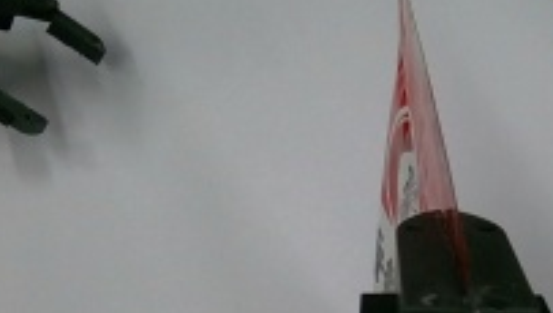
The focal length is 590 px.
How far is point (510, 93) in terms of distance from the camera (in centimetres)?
44.9

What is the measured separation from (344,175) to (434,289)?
34.8cm

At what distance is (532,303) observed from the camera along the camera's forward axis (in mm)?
73

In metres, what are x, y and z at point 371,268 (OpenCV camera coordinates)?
(0.063, 0.074, 0.384)

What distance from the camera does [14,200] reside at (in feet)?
1.499

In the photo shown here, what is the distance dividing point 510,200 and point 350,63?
0.173m

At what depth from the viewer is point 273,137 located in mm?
455

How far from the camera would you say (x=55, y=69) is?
526 millimetres

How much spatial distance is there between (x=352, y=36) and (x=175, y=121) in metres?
0.160

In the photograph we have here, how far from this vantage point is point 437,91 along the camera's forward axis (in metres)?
0.461

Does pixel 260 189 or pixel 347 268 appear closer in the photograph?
pixel 347 268

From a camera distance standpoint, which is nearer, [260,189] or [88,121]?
[260,189]

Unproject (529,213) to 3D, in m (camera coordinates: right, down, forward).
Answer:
(0.176, 0.039, 0.389)

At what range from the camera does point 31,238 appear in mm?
437

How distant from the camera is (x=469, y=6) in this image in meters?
0.507

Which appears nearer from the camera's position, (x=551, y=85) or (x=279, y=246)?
(x=279, y=246)

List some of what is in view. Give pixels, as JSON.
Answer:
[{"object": "pouch", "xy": [409, 148]}]

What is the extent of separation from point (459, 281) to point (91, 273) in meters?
0.367
